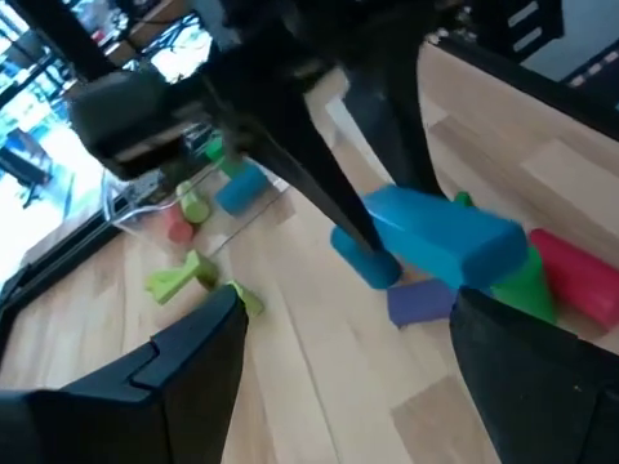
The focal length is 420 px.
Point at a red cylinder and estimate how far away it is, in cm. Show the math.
Location: (589, 284)
Opposite edges: (567, 302), (592, 255)
Apparent span = sqrt((592 - 567)**2 + (302 - 255)**2) = 53 px
Real span ~ 2.9 cm
Depth = focal length * real span / apparent span = 420 * 2.9 / 53 = 23.0 cm
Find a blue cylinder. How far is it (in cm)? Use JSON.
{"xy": [377, 266], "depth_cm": 30.1}
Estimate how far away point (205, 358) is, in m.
0.07
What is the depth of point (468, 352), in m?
0.10
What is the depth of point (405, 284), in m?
0.30
